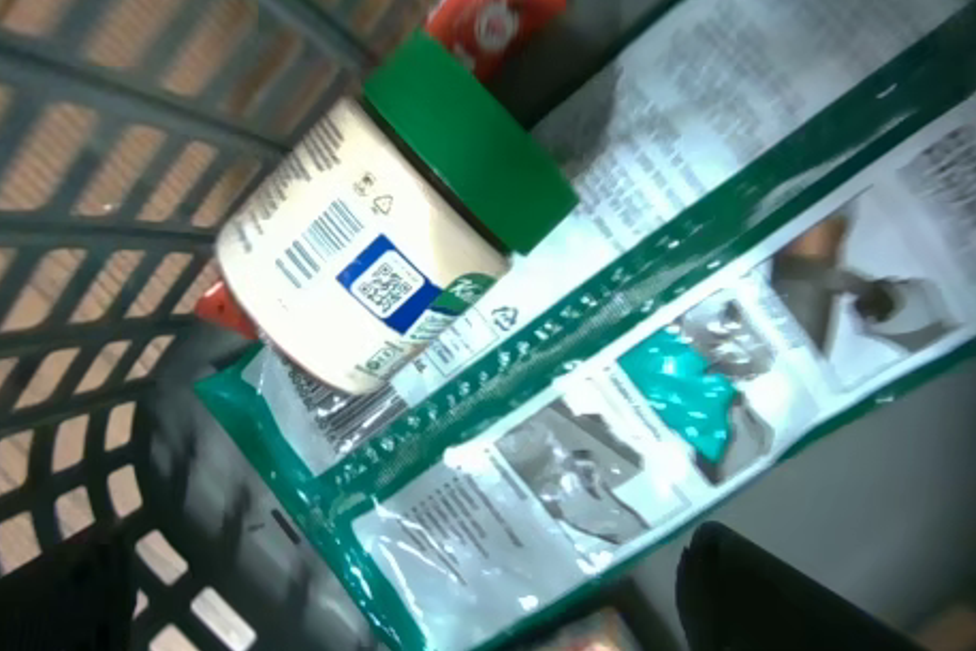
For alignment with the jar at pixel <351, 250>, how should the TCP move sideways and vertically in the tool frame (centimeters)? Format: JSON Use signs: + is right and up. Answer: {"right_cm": -1.1, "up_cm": 1.1}
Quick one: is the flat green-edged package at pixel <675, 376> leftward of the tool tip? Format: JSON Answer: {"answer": false}
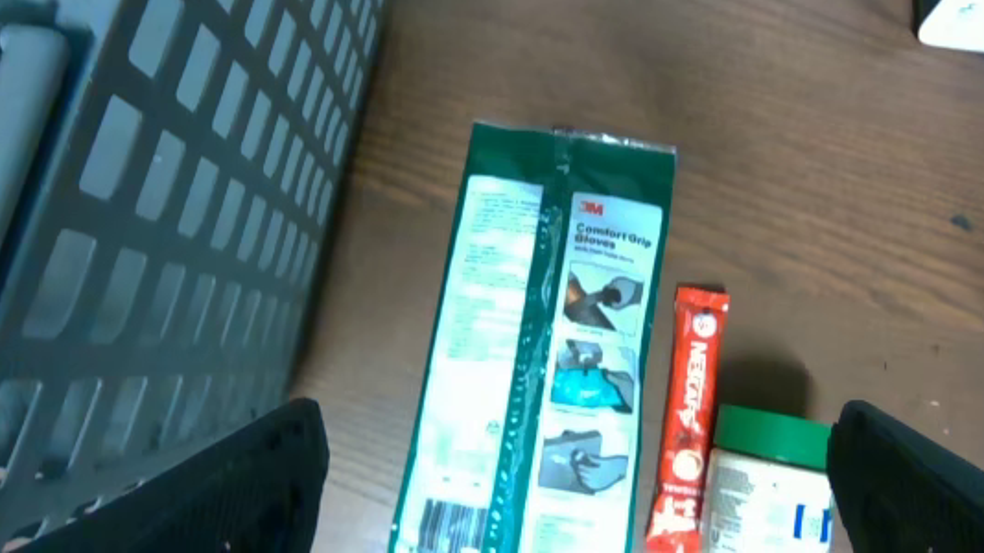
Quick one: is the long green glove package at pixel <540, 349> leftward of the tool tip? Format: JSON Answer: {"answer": true}
